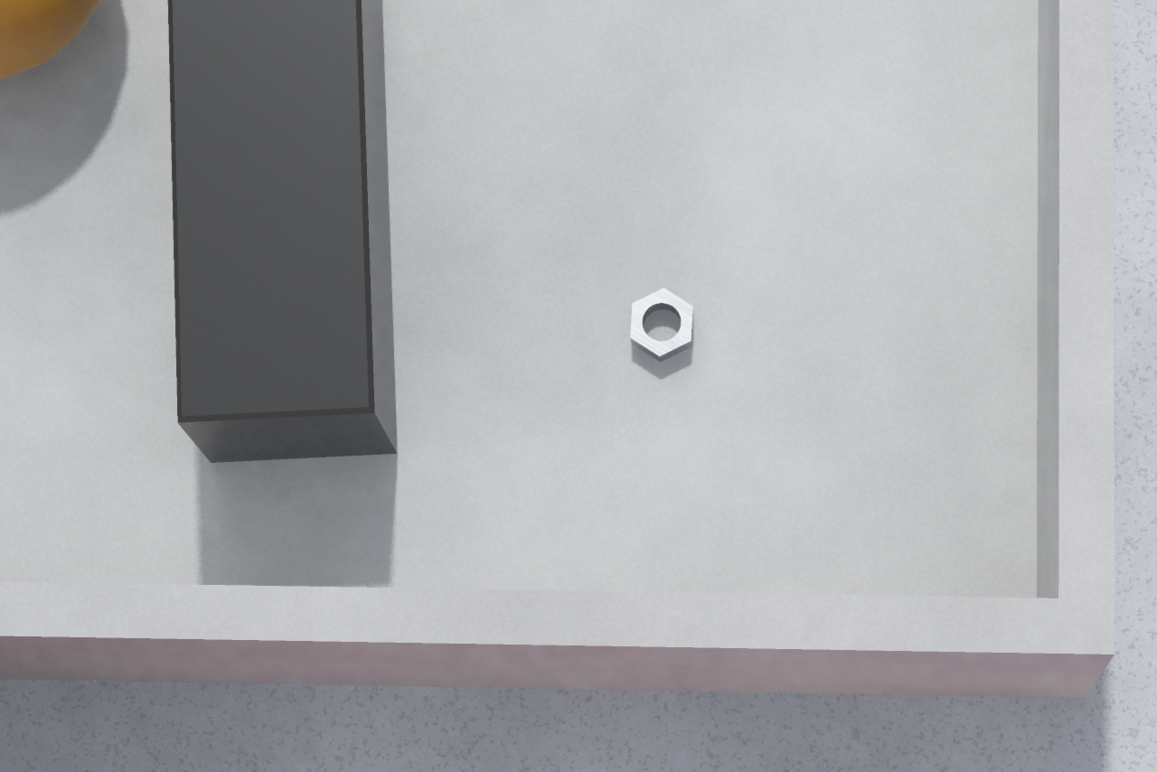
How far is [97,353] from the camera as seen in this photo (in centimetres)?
87.7

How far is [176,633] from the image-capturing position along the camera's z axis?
79.2 centimetres

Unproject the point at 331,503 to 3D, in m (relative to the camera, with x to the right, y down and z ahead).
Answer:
(-0.052, 0.025, 0.868)

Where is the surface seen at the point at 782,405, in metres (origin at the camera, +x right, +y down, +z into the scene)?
(0.043, 0.004, 0.867)

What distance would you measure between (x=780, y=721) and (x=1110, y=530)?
0.10 metres

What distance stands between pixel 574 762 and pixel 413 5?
0.17m

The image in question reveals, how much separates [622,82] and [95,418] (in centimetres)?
13.4

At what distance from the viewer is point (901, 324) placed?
0.87m

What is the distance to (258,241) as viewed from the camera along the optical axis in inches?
32.59

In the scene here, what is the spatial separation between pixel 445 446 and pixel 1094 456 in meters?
0.15

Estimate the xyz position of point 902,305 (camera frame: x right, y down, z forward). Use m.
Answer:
(0.069, -0.017, 0.870)

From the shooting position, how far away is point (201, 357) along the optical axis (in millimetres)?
824

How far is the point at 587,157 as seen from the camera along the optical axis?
879mm

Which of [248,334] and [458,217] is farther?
[458,217]

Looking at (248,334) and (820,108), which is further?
(820,108)

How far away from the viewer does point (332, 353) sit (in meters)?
0.82

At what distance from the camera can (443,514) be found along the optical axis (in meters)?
0.87

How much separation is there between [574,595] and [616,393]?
89mm

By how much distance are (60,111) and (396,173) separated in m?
0.07

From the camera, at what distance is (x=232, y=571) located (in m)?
0.87
